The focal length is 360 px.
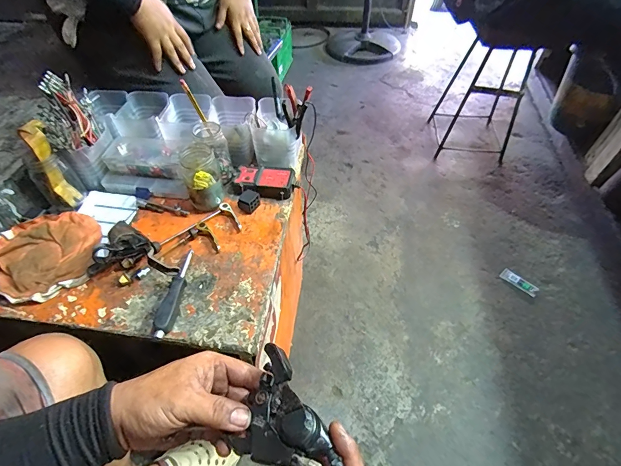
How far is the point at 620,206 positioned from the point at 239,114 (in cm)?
119.8

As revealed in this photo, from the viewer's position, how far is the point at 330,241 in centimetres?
120.6

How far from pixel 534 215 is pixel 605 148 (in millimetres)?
295

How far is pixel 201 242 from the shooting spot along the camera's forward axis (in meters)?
0.592

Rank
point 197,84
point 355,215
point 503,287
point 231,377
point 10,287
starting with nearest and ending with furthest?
point 231,377 < point 10,287 < point 197,84 < point 503,287 < point 355,215

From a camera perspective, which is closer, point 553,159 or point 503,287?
point 503,287

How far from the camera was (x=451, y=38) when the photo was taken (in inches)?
86.28

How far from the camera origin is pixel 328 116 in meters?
1.653

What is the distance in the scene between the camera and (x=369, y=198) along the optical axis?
1337 mm

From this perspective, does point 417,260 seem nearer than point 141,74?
No

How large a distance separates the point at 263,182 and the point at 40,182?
14.90 inches

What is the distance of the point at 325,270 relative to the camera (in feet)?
3.712

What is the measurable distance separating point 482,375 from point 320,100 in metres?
1.363

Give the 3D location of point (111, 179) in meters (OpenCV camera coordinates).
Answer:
(-0.378, -0.101, 0.670)

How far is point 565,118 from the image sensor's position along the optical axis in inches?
55.98

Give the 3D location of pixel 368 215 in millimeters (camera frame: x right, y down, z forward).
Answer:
(201, -64, 1290)

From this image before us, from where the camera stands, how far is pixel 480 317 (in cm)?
103.5

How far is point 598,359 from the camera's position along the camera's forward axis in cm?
96.7

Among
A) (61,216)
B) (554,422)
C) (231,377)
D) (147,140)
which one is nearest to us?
(231,377)

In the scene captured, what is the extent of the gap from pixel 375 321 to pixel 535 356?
0.405m

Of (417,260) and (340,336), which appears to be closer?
(340,336)

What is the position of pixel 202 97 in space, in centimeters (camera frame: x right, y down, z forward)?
(-22.0, -27.6, 72.9)

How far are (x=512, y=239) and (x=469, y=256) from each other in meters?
0.176
